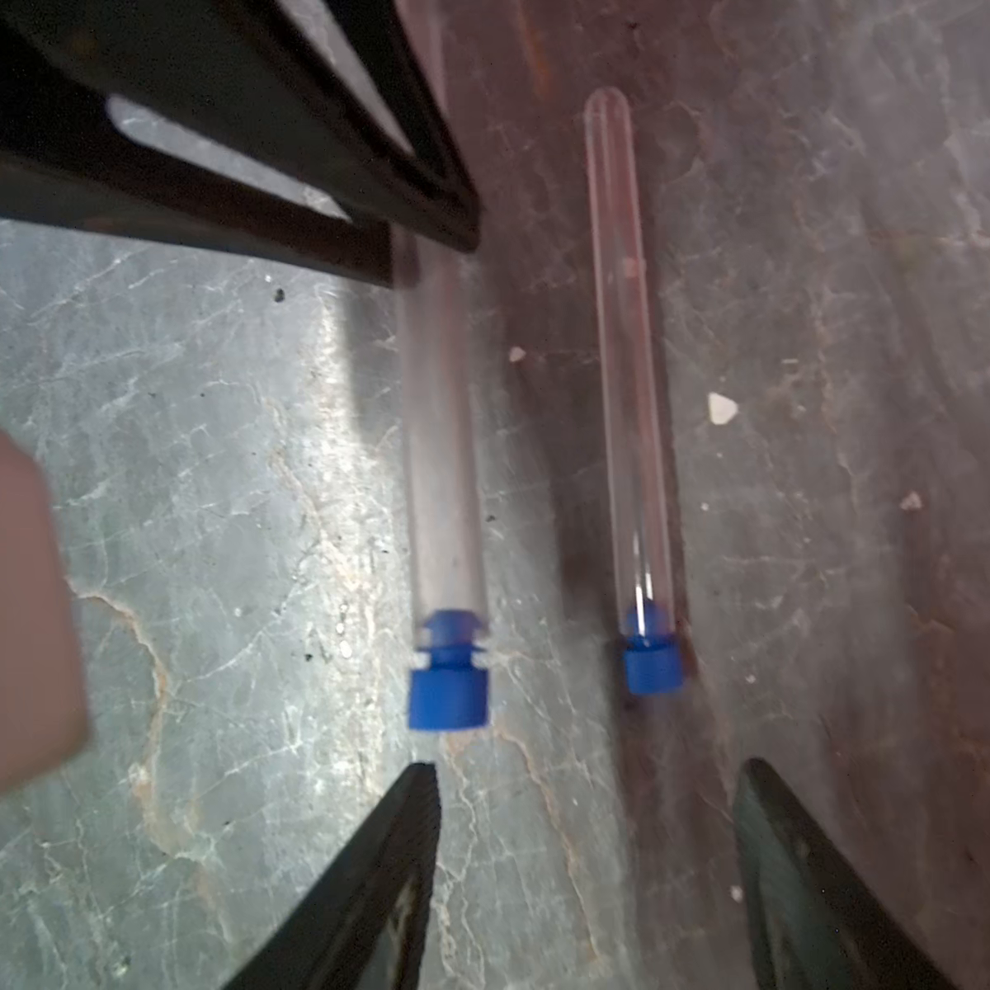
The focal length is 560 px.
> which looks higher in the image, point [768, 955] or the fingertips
The fingertips.
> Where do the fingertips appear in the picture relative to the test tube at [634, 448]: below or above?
Below.
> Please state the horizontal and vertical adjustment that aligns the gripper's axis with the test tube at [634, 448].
Right: 1.5 cm, then up: 2.4 cm.
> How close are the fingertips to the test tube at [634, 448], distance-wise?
Approximately 9.5 cm.
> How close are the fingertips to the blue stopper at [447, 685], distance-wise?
Approximately 3.2 cm.
